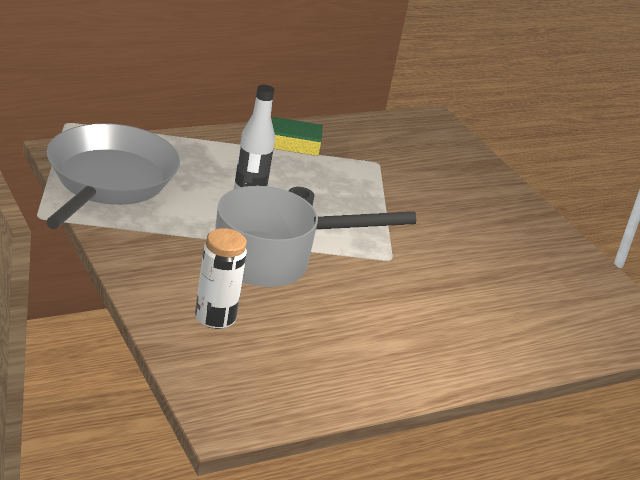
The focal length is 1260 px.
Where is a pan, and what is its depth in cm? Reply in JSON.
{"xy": [109, 166], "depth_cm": 233.1}
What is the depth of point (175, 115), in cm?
277.7
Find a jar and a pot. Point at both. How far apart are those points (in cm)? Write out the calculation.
Jar: at (220, 278), depth: about 192.2 cm
Pot: at (284, 222), depth: about 220.9 cm
Gap in the image plane: about 12.7 cm
Depth gap = 220.9 - 192.2 = 28.7 cm
Distance = sqrt(gap in the image plane^2 + depth gap^2) = sqrt(12.7^2 + 28.7^2) = 31.4 cm
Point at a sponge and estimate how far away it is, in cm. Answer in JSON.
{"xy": [297, 136], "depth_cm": 247.8}
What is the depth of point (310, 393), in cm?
188.7
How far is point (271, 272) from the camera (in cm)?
208.1
